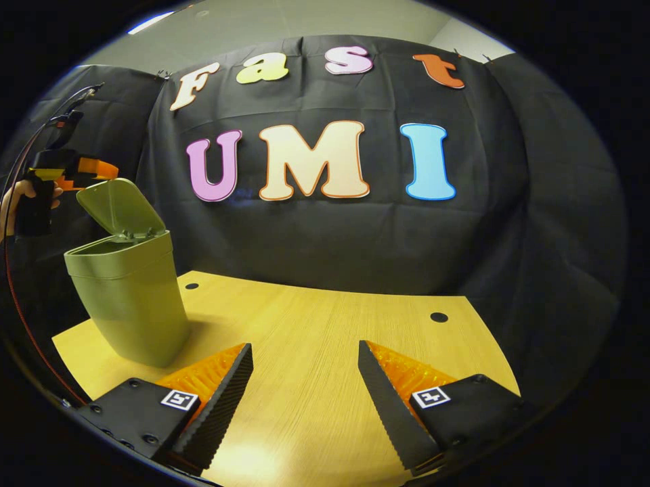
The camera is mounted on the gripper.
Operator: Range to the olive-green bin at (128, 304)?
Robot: roughly 22.7 centimetres
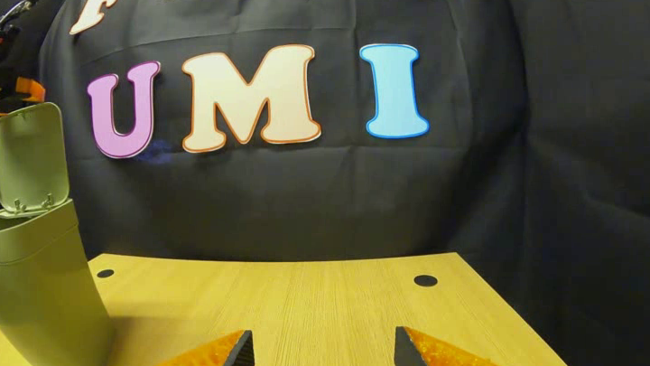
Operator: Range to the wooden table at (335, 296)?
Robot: roughly 53.3 centimetres
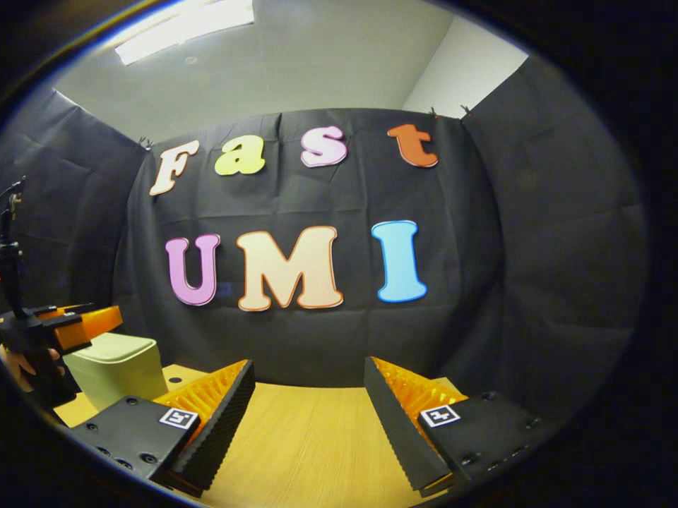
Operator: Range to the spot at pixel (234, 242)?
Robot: roughly 73.7 centimetres
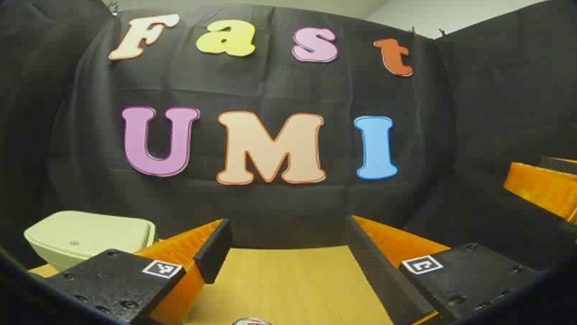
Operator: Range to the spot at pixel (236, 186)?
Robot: roughly 72.5 centimetres
